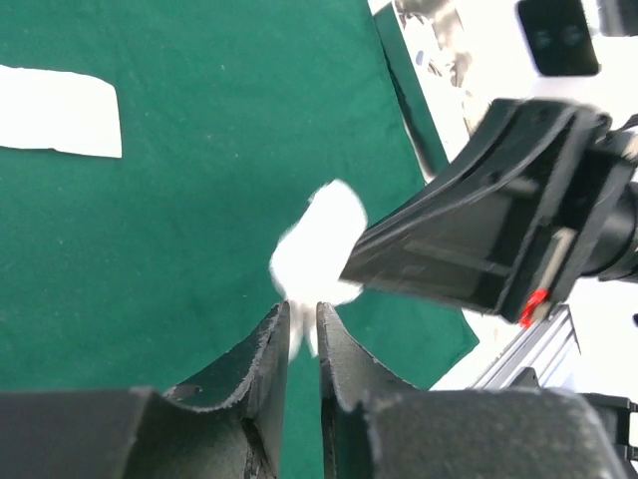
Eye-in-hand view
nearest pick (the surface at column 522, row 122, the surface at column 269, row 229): The surface at column 522, row 122.
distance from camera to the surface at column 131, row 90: 26.7 cm.
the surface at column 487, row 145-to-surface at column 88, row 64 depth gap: 6.9 cm.
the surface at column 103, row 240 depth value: 24.4 cm.
